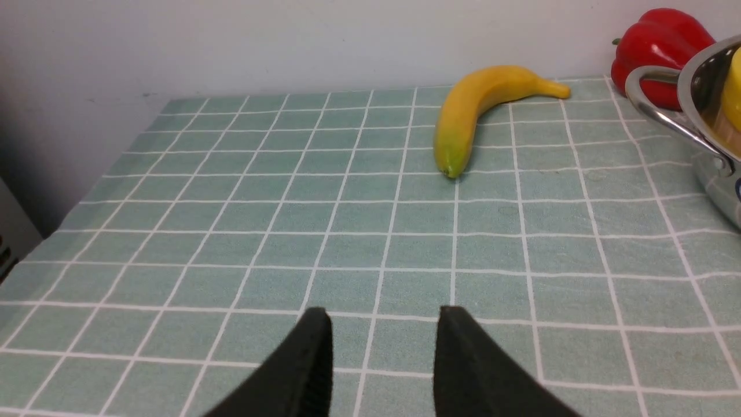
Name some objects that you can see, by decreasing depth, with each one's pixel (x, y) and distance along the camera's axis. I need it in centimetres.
- yellow banana: [480, 90]; 46.2 cm
- red bell pepper: [669, 37]; 43.9 cm

